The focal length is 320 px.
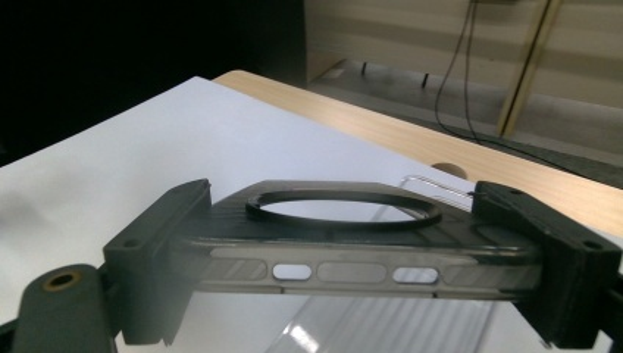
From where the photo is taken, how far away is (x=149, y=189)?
0.42 metres

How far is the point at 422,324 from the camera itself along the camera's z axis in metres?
0.26

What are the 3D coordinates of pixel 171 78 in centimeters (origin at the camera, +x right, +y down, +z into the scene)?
(-44.7, -31.4, 102.0)

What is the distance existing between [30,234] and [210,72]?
0.88 m

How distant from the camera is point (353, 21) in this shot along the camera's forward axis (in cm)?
156.0

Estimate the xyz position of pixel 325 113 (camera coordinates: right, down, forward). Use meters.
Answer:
(0.027, -0.109, 0.556)

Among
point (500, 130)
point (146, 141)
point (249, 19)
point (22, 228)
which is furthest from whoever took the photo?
point (500, 130)

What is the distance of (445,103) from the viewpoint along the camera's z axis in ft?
5.79

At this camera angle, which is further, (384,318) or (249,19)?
(249,19)

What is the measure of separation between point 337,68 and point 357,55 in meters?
0.60

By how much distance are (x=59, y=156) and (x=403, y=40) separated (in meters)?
1.40

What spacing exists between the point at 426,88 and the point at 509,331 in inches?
73.01

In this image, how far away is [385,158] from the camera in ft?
1.38

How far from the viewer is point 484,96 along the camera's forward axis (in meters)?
1.76

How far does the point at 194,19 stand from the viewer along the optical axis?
1.02 meters

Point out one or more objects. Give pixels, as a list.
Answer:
- dark phone case (353, 246)

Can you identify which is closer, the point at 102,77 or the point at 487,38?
the point at 102,77

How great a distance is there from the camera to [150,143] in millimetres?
502
